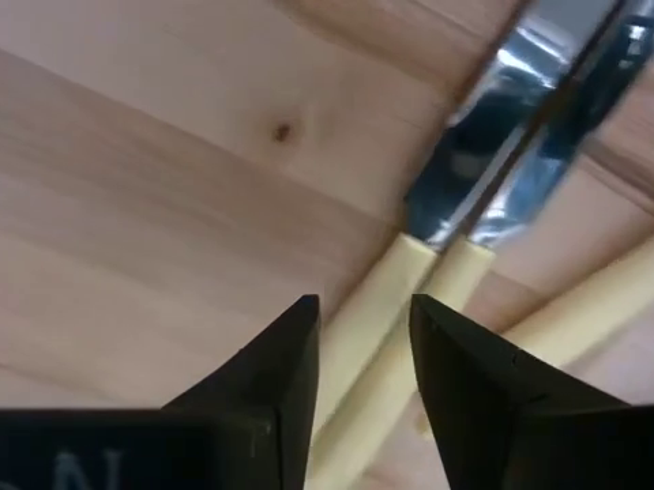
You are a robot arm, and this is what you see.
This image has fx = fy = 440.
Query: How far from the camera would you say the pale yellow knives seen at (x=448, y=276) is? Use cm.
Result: Looks like 12.3 centimeters.
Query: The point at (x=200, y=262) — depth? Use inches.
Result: About 5.0 inches from the camera.
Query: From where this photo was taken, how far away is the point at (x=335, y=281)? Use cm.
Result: 13.1 centimeters or so.
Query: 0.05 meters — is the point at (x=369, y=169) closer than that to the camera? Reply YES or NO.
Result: NO.
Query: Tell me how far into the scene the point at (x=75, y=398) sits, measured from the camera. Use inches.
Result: 6.1 inches, roughly.
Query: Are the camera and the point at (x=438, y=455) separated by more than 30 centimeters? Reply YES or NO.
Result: NO.
